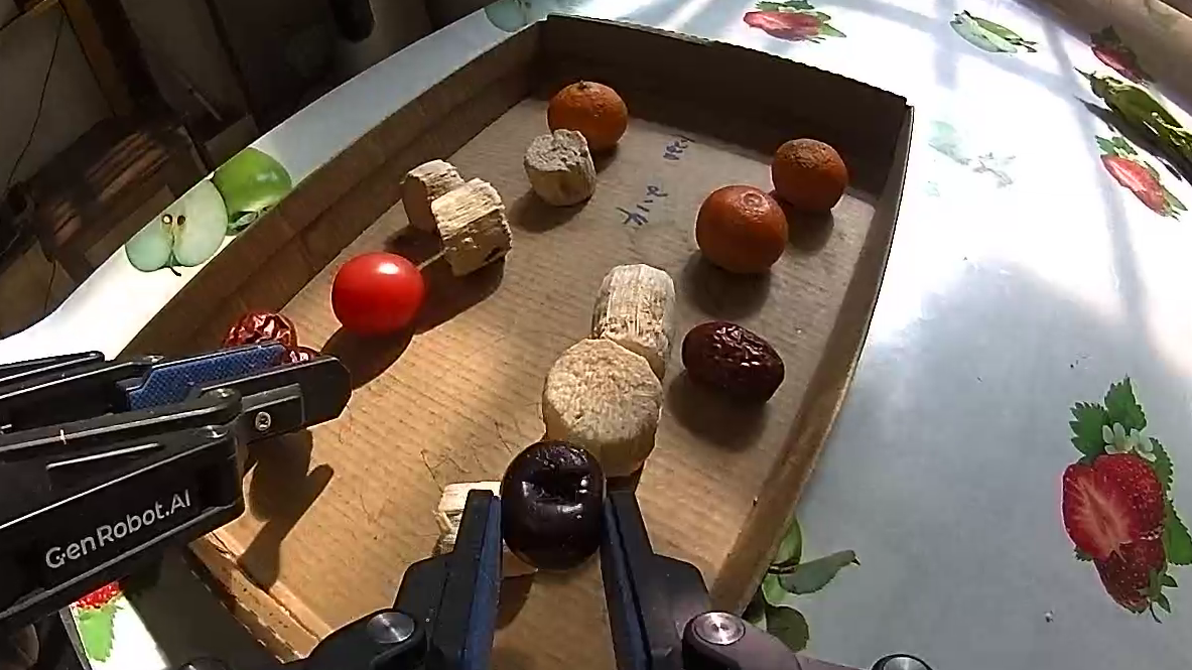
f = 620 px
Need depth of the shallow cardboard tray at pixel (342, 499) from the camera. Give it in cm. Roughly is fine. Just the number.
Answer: 18
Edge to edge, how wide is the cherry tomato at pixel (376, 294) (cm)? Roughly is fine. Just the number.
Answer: 3
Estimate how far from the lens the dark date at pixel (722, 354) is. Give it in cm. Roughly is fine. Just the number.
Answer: 17
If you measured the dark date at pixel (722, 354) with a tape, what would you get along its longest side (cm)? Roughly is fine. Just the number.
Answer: 3
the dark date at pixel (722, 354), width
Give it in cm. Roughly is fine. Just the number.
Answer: 2
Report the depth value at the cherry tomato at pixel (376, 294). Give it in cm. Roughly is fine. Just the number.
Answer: 20
